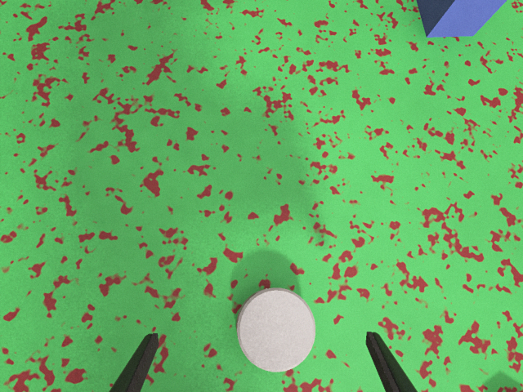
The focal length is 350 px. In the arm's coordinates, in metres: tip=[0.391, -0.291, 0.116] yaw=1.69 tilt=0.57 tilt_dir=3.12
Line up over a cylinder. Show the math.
Cylinder: at (275, 329)
Spot straight below the gripper: (258, 332)
Gap right in the image ≈ 0.007 m
Gap up in the image ≈ 0.001 m
Image right, in the arm's axes = (cos(yaw), sin(yaw)) = (cos(1.69), sin(1.69)) = (-0.119, 0.993)
Image up, in the arm's axes = (-sin(yaw), cos(yaw)) = (-0.993, -0.119)
Move = gap right × image right + gap up × image up = 0.007 × (-0.119, 0.993) + 0.001 × (-0.993, -0.119) = (-0.002, 0.007) m
Goal = tip + move = (0.391, -0.291) + (-0.002, 0.007) = (0.389, -0.284) m
Length of the move = √((-0.002)² + 0.007²) = 0.007 m
Already lined up (within 0.02 m)? 0.007 < 0.02, so yes
